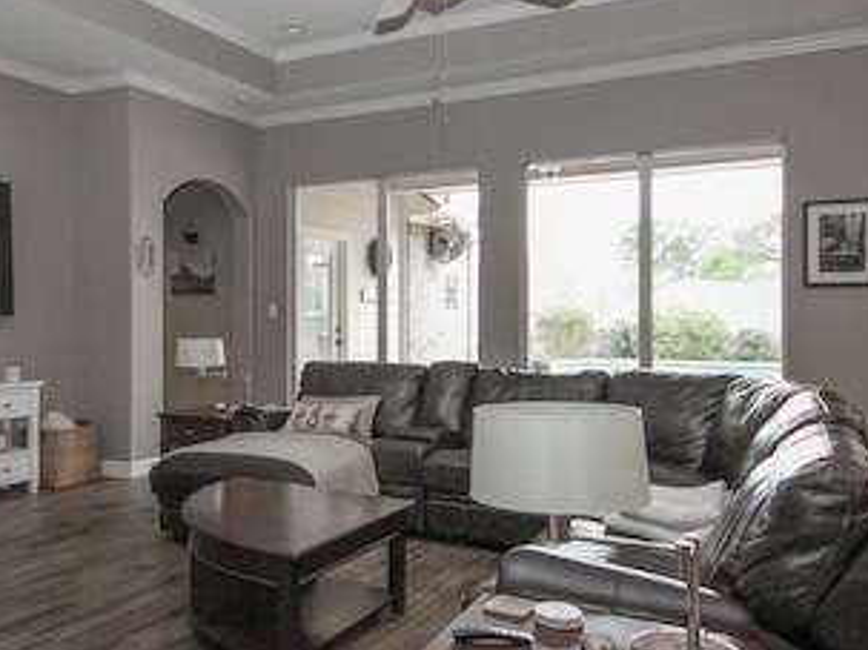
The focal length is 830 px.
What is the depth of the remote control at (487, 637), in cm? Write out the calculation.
Edge pixels: (452, 634), (533, 638)
Actual span parallel to the image plane ≈ 17.3 cm
Span in pixels = √((533 − 452)² + (638 − 634)²) = 81 px
Depth = focal length × actual span / span in pixels = 830 × 17.3 / 81 = 177.3 cm
